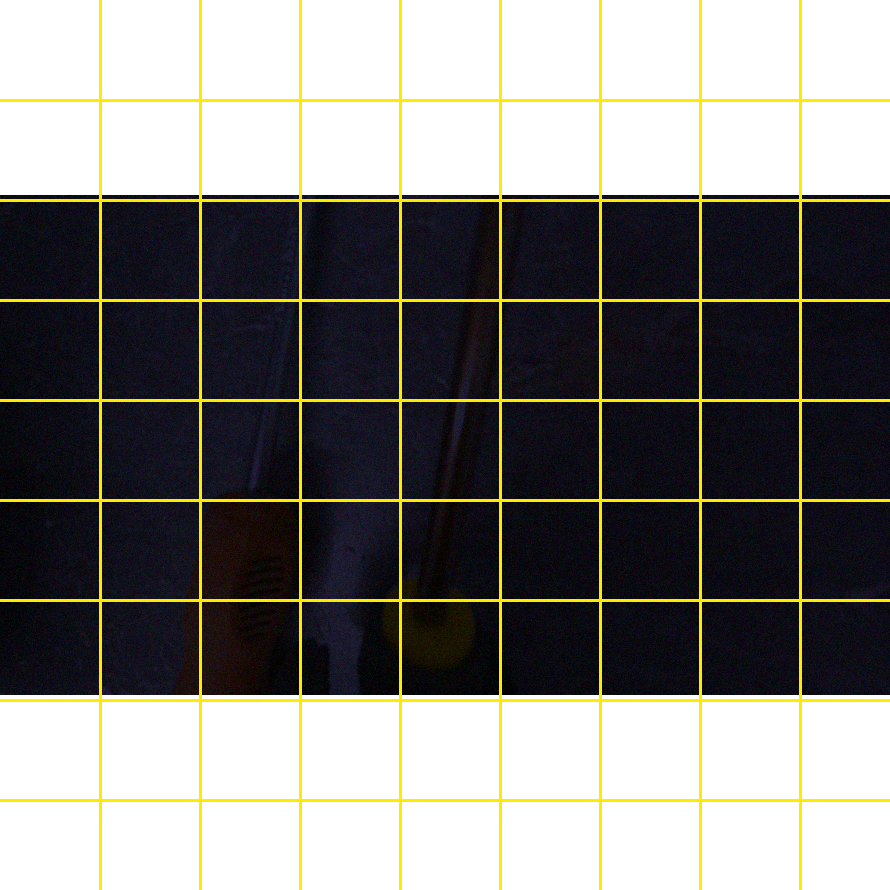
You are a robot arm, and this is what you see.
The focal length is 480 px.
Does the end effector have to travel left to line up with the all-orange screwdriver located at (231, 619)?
yes
